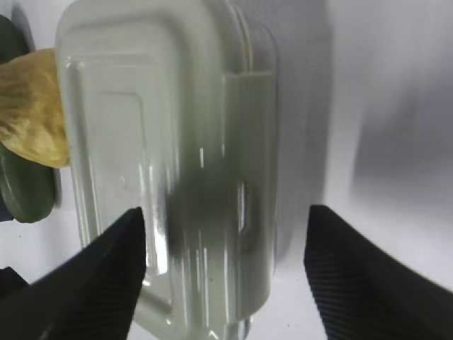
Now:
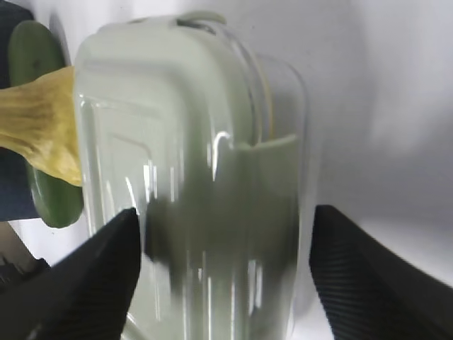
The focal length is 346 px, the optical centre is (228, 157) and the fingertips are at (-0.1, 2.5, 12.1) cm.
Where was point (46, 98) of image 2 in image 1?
[22, 78]
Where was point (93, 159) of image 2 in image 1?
[80, 121]
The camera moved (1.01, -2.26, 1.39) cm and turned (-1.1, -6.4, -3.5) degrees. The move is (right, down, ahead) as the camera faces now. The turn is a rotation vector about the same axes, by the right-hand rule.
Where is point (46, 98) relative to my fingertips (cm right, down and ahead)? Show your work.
Match in image 1: (22, 78)
Lens distortion: small
Corrected for the turn = (22, 78) rotated by (1.1, 6.4, 3.5) degrees = (75, 65)
Shift in y = 65 - 98 = -33 px
Pixels from centre = 65 - 157 = -92 px
Depth = (focal length * move down - pixels from centre * move ahead) / shift = (346 * (-2.26) - (-92) * 1.39) / (-33) = (-781.96 - (-127.88)) / (-33) = -654.08 / (-33) = 19.8 cm
Right of the camera = (x - centre x) * depth / focal length = (46 - 228) * 19.8 / 346 = -10.4 cm
Down from the camera = (y - centre y) * depth / focal length = (98 - 157) * 19.8 / 346 = -3.4 cm
From the fingertips = (right, down, depth) - fingertips = (-10.4, -3.4, 19.8) - (-0.1, 2.5, 12.1) = (-10.3, -5.9, 7.7) cm
Would the fingertips close on that exact spot? no
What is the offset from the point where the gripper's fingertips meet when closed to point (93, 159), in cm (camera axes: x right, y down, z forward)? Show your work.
Match in image 1: (80, 121)
Lens distortion: small
Corrected for the turn = (80, 121) rotated by (1.1, 6.4, 3.5) degrees = (126, 108)
Shift in y = 108 - 159 = -51 px
Pixels from centre = 108 - 157 = -49 px
Depth = (focal length * move down - pixels from centre * move ahead) / shift = (346 * (-2.26) - (-49) * 1.39) / (-51) = (-781.96 - (-68.11)) / (-51) = -713.85 / (-51) = 14.0 cm
Right of the camera = (x - centre x) * depth / focal length = (93 - 228) * 14.0 / 346 = -5.5 cm
Down from the camera = (y - centre y) * depth / focal length = (159 - 157) * 14.0 / 346 = 0.1 cm
From the fingertips = (right, down, depth) - fingertips = (-5.5, 0.1, 14.0) - (-0.1, 2.5, 12.1) = (-5.4, -2.4, 1.9) cm
Would the fingertips close on that exact spot? no
